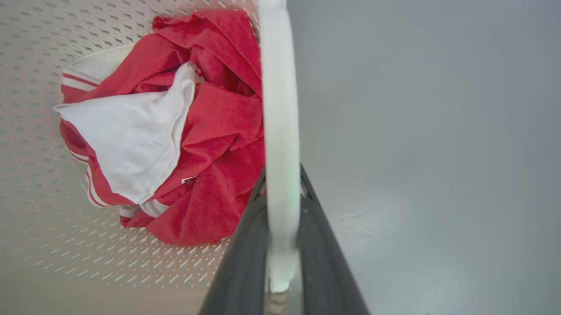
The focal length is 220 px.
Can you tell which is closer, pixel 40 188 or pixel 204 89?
pixel 204 89

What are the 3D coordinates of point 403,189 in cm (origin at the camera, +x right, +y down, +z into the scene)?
(13.7, 3.8, 23.4)

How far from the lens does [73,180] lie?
9.55 inches

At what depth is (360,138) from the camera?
0.751 feet

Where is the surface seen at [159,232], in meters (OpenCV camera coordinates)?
(-0.112, 0.073, 0.200)

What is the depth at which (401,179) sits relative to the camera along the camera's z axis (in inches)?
9.14

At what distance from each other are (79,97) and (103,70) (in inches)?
1.47

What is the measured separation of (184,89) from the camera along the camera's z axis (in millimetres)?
176

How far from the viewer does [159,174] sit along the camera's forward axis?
0.629 feet

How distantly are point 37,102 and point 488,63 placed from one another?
1.546 feet

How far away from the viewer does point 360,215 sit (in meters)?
0.245

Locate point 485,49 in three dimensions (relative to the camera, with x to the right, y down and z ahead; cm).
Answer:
(20.7, -10.5, 20.4)

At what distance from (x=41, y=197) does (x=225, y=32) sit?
0.262 metres

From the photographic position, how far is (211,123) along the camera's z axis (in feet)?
0.560

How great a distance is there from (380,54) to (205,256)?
0.262m

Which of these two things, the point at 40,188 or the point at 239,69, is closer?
the point at 239,69

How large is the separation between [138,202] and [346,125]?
217mm

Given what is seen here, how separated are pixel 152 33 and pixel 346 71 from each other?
186 mm

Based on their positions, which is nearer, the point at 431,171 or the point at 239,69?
the point at 239,69

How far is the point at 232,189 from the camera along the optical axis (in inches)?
7.15

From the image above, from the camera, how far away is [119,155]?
19.2cm
